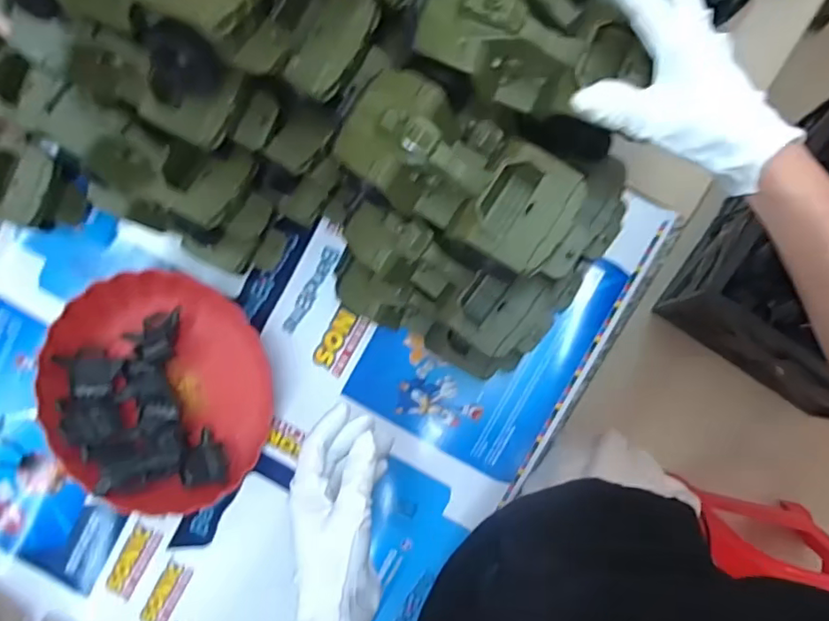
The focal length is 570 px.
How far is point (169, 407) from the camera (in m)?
0.57
